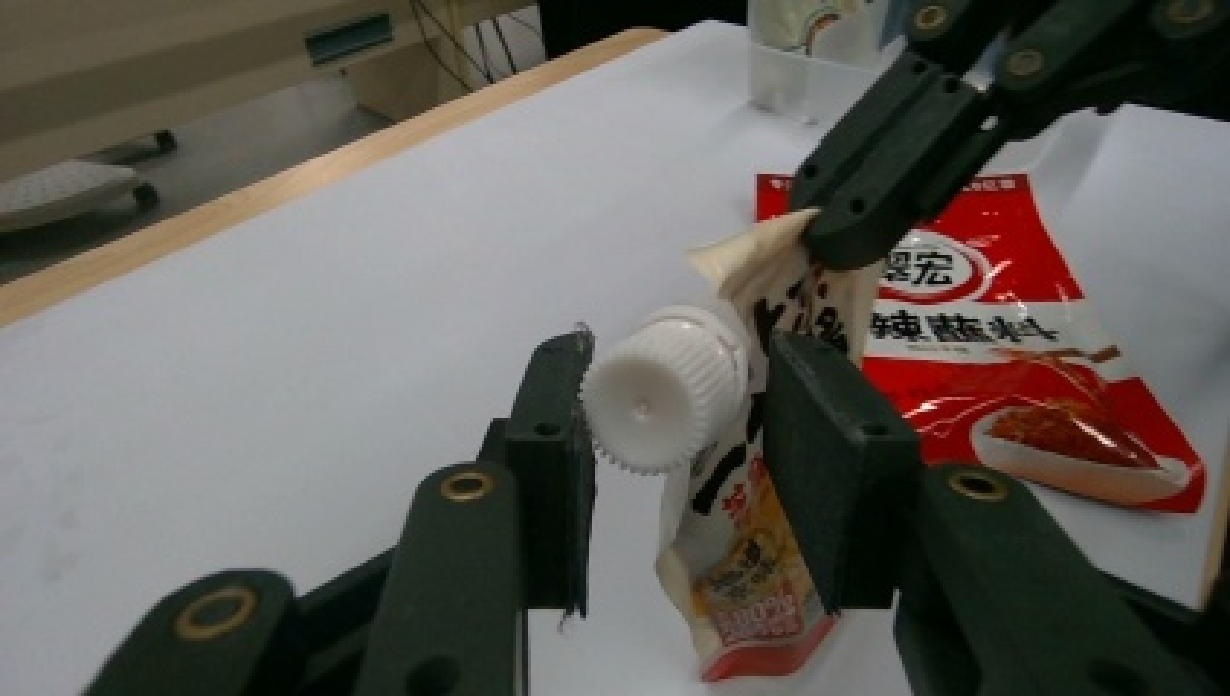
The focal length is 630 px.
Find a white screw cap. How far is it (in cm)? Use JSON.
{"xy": [662, 387], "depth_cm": 8.2}
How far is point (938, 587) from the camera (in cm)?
6.6
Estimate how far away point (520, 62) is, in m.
1.885
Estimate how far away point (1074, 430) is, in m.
0.234
